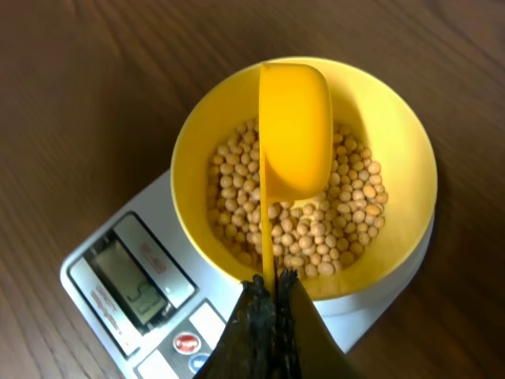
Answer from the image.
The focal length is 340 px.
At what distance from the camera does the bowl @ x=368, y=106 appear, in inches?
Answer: 6.9
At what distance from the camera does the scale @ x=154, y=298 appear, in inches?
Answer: 7.7
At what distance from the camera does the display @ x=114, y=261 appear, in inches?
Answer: 8.1
